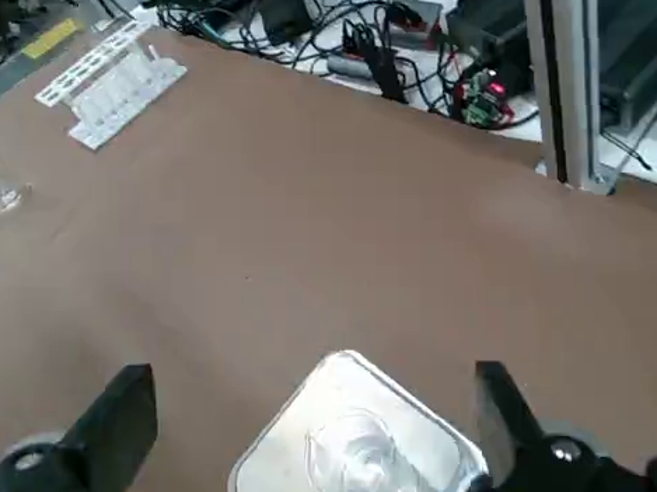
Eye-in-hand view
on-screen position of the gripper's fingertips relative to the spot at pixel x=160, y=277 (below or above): Below
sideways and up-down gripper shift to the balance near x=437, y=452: Right: 0.071 meters and down: 0.171 meters
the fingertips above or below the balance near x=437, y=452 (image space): Above
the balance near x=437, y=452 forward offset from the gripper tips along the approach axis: 0.214 meters
